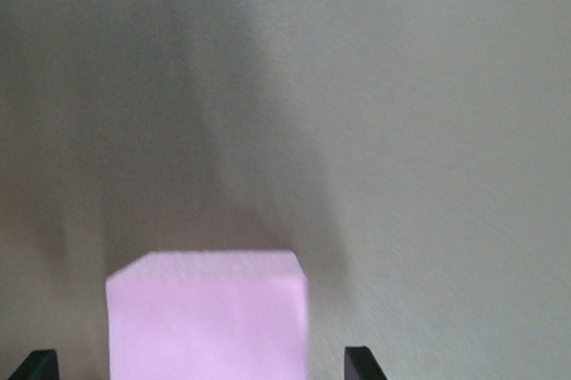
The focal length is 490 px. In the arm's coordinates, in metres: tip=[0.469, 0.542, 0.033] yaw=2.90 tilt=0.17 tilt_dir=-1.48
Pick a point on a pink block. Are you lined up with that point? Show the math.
Pink block: pixel (208, 326)
Where the gripper would land: (202, 355)
Offset right in the image ≈ 0.004 m
Offset up in the image ≈ 0.016 m
Image right, in the arm's axes = (cos(yaw), sin(yaw)) = (cos(2.90), sin(2.90)) = (-0.971, 0.239)
Image up, in the arm's axes = (-sin(yaw), cos(yaw)) = (-0.239, -0.971)
Move = offset right × image right + offset up × image up = 0.004 × (-0.971, 0.239) + 0.016 × (-0.239, -0.971) = (-0.008, -0.015) m
New position = tip + move = (0.469, 0.542) + (-0.008, -0.015) = (0.461, 0.527) m
Length of the move = √((-0.008)² + (-0.015)²) = 0.017 m
Lined up (within 0.02 m)? 0.017 < 0.02, so yes
